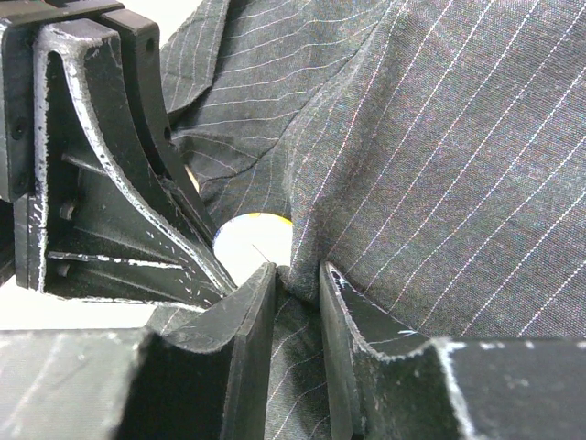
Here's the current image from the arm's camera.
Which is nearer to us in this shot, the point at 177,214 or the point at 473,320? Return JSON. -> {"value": "point at 473,320"}
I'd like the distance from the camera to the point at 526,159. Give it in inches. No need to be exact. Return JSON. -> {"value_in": 4}
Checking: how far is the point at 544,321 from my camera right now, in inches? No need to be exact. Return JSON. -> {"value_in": 4}
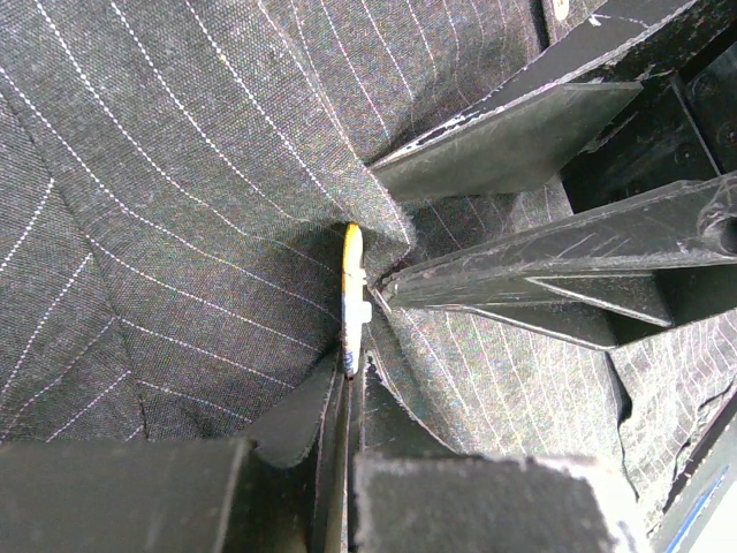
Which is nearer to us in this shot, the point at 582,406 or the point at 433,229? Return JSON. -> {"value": "point at 433,229"}
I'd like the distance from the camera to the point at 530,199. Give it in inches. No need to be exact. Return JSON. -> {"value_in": 7}
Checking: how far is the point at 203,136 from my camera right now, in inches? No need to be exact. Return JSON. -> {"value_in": 4}
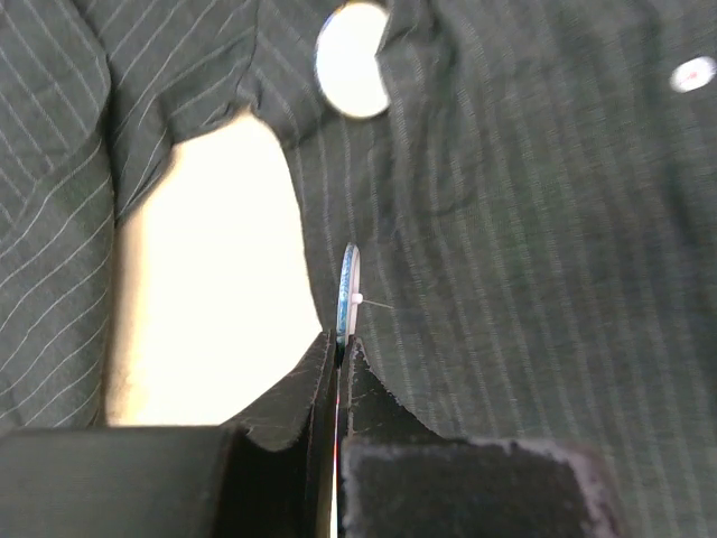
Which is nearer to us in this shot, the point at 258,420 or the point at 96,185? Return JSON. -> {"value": "point at 258,420"}
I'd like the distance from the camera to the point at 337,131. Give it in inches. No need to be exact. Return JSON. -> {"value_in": 8}
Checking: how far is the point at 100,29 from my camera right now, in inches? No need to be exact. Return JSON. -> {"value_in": 8}
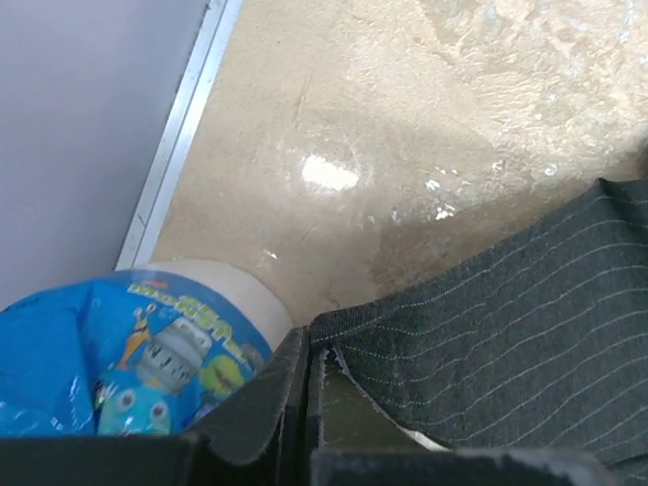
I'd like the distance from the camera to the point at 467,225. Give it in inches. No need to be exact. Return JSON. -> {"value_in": 10}
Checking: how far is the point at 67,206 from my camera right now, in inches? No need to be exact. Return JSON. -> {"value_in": 9}
